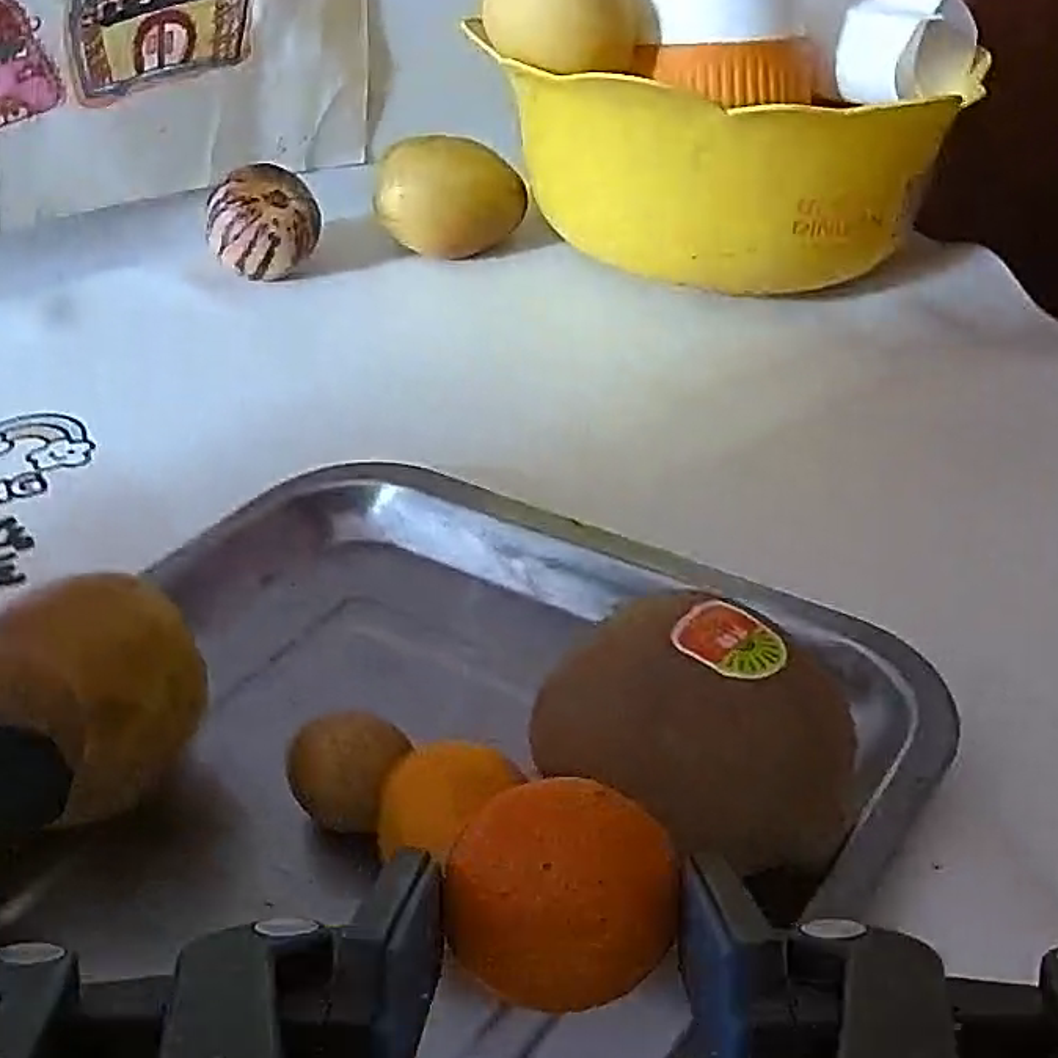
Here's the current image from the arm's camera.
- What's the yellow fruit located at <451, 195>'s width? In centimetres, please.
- 6.6 cm
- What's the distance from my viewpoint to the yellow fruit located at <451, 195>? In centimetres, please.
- 47.2 cm
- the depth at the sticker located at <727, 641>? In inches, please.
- 8.7 in
